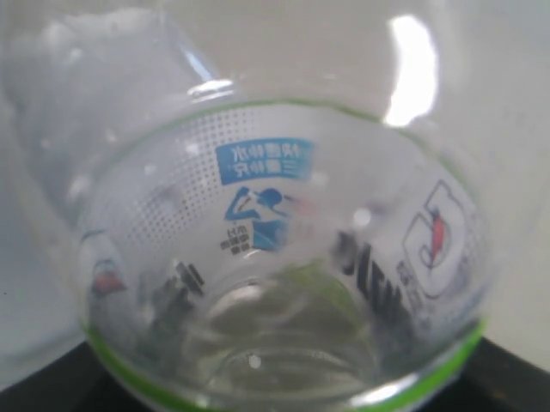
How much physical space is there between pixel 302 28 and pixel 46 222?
0.225 metres

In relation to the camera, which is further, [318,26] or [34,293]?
[318,26]

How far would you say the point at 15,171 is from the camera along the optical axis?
235 mm

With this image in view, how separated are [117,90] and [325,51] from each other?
15.7 centimetres

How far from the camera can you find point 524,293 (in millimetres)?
235

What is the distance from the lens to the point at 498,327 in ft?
0.727

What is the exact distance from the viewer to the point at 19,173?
0.234 m

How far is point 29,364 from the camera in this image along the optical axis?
17.8 cm

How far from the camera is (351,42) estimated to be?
1.093ft

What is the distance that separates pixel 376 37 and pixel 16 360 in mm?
313

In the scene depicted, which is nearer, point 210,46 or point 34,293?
point 34,293

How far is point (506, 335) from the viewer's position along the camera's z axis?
0.219 meters

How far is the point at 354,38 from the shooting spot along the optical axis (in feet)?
1.095

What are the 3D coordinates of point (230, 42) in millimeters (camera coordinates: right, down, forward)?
(-32, -110, 318)

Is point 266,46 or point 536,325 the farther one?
point 266,46

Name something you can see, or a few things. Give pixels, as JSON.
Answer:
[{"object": "bottle", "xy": [284, 249]}]

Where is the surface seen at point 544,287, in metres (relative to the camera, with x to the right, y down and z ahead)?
(0.150, 0.055, 0.237)

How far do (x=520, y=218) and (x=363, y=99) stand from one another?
13.3cm
